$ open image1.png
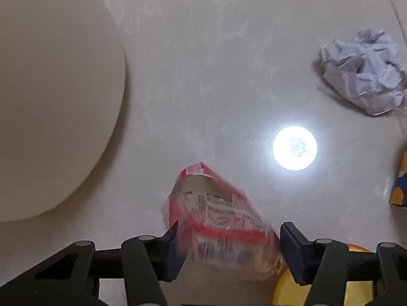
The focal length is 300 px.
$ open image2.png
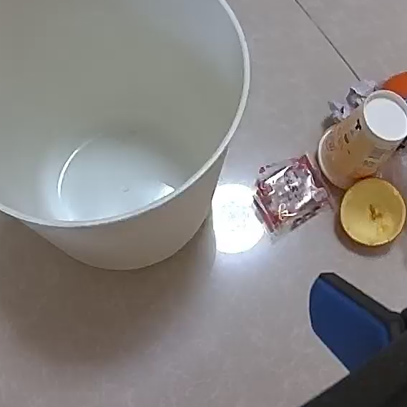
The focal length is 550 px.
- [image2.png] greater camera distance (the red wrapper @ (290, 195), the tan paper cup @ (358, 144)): the red wrapper
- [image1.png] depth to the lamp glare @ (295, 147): 20.9 cm
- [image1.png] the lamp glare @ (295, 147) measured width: 3.4 cm
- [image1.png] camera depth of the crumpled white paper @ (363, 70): 18.2 cm
